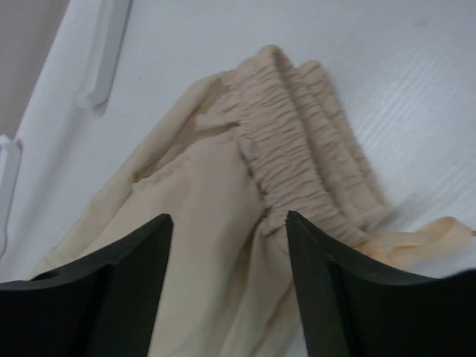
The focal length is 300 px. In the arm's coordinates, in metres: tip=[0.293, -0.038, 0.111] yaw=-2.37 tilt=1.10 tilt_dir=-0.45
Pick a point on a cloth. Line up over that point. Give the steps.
Cloth: at (208, 223)
Where the gripper would land: (270, 217)
Gap right in the picture: about -0.042 m
Gap up in the picture: about -0.003 m
Picture right, in the arm's axes = (cos(yaw), sin(yaw)) = (cos(-2.37), sin(-2.37)) = (-0.717, -0.697)
Picture up, in the arm's axes = (-sin(yaw), cos(yaw)) = (0.697, -0.717)
Move = gap right * picture right + gap up * picture up = -0.042 * (-0.717, -0.697) + (-0.003) * (0.697, -0.717) = (0.028, 0.031) m
Target = tip + move = (0.293, -0.038) + (0.028, 0.031) = (0.321, -0.007) m
Distance to move = sqrt(0.028^2 + 0.031^2) = 0.042 m
Lined up to begin with (within 0.02 m)? 0.042 >= 0.02, so no
